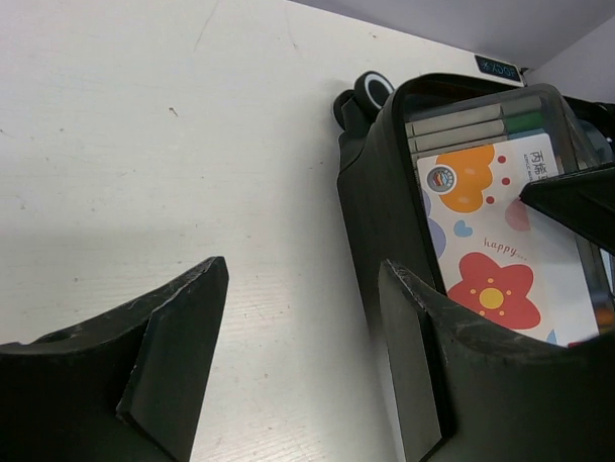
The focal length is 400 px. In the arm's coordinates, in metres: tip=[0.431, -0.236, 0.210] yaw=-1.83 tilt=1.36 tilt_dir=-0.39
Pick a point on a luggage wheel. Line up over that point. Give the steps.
Luggage wheel: at (374, 87)
Going straight down, the gripper lands at: (189, 337)
Error right in the image ≈ 0.138 m
Error up in the image ≈ 0.253 m
Image right, in the arm's axes = (cos(yaw), sin(yaw)) = (cos(-1.83), sin(-1.83)) = (-0.256, -0.967)
Image up, in the arm's axes = (-sin(yaw), cos(yaw)) = (0.967, -0.256)
Move = error right × image right + error up × image up = 0.138 × (-0.256, -0.967) + 0.253 × (0.967, -0.256) = (0.209, -0.198) m
Goal = tip + move = (0.431, -0.236) + (0.209, -0.198) = (0.640, -0.434) m
Distance to move = √(0.209² + (-0.198)²) = 0.288 m
Lined up before moving (within 0.02 m)? 0.288 ≥ 0.02, so no
